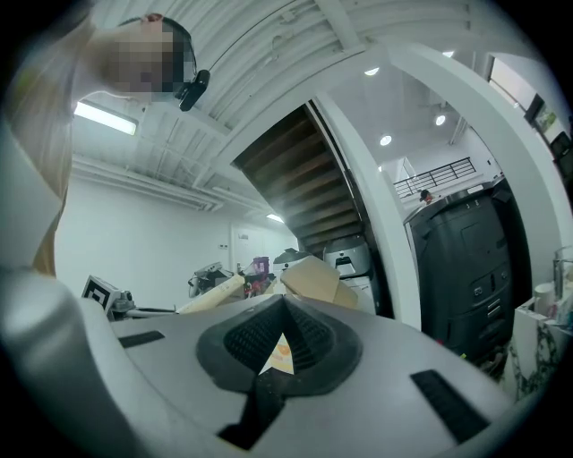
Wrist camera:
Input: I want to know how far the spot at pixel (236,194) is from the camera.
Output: roughly 2491 mm
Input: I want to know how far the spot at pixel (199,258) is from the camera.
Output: roughly 2392 mm
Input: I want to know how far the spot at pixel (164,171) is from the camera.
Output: roughly 1838 mm
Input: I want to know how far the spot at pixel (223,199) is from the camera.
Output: roughly 2631 mm
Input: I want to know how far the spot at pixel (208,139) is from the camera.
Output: roughly 1560 mm
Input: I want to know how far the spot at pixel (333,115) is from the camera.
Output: roughly 872 mm
